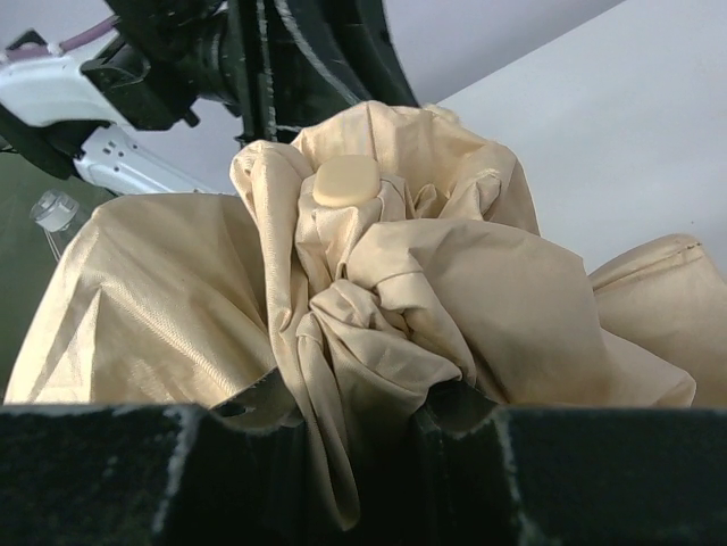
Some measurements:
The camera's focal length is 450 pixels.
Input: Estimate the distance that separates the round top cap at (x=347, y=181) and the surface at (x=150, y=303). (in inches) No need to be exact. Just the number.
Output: 3
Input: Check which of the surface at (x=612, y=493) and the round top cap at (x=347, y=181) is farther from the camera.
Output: round top cap at (x=347, y=181)
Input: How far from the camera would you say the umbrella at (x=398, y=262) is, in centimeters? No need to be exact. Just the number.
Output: 10
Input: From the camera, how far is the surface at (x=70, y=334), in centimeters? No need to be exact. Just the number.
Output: 12
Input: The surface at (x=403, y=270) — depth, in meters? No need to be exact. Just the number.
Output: 0.10
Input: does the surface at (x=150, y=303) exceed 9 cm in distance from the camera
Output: Yes
